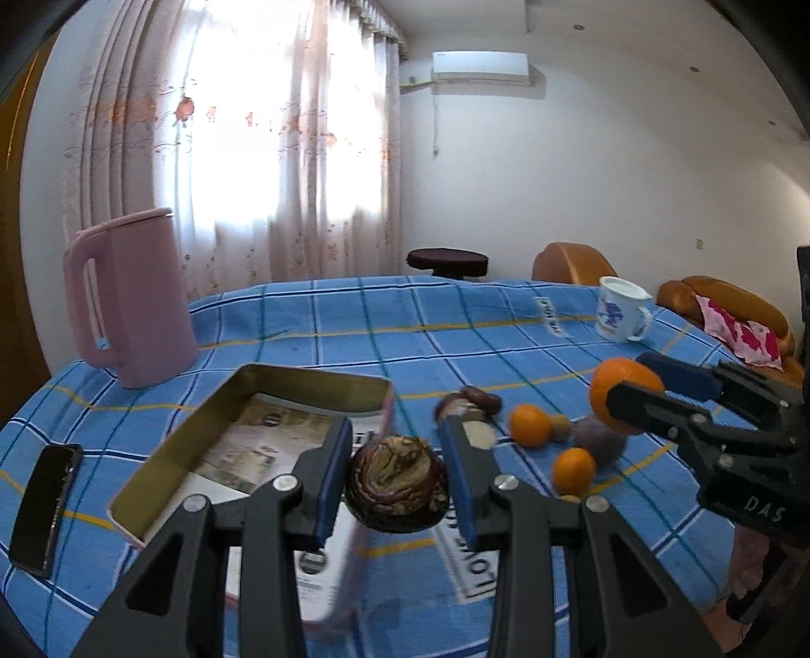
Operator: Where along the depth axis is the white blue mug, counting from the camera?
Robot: 16.6 inches.
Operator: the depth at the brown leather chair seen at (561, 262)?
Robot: 55.2 inches.
